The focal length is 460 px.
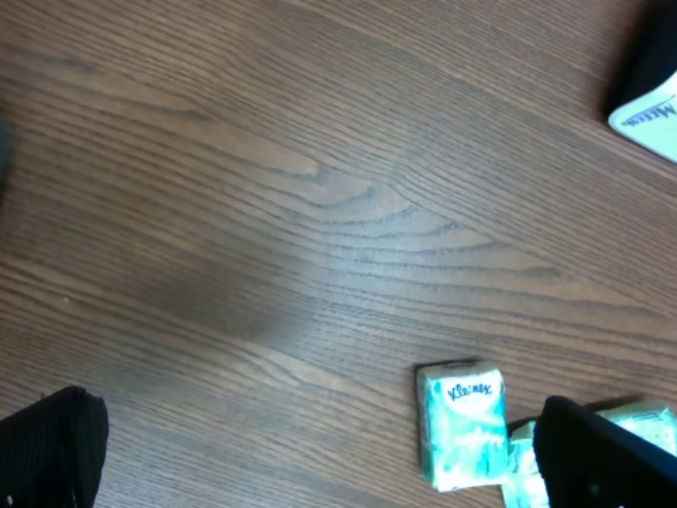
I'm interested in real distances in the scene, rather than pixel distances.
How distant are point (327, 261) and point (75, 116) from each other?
176 millimetres

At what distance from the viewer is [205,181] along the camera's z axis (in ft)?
0.918

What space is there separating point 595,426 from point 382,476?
26.2 centimetres

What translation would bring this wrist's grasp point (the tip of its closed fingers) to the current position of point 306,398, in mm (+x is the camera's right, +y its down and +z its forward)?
(-16, 61, 204)

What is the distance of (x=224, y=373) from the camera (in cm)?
28.8

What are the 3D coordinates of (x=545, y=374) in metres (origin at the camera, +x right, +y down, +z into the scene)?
(0.146, 0.086, 0.331)

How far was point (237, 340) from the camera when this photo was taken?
28.9 centimetres

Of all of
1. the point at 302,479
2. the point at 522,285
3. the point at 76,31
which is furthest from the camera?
the point at 522,285

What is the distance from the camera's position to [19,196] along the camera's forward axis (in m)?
0.260

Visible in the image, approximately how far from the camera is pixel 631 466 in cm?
7.1

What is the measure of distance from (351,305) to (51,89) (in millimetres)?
224

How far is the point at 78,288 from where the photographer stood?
0.884ft

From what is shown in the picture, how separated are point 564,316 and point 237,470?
24.8 cm

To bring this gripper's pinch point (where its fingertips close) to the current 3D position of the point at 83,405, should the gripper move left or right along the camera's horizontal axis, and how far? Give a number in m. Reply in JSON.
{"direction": "left", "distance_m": 0.046}

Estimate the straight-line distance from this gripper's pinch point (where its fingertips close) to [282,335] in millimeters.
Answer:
202

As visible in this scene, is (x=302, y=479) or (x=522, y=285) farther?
(x=522, y=285)

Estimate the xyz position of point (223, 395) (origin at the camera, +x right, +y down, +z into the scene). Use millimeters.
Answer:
(-74, 91, 289)

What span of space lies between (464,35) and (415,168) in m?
0.094

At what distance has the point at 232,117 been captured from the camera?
0.921 feet

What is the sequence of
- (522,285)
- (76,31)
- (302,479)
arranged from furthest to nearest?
(522,285), (302,479), (76,31)

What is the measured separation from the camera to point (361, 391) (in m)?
0.306

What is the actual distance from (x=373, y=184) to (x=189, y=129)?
0.393ft

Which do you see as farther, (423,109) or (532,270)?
(532,270)

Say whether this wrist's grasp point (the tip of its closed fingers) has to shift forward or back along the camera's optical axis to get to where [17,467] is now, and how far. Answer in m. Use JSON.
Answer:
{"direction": "back", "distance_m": 0.026}

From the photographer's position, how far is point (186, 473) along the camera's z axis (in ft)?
0.943

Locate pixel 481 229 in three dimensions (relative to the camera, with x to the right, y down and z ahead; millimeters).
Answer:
(97, -17, 315)

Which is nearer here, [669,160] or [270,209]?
[270,209]
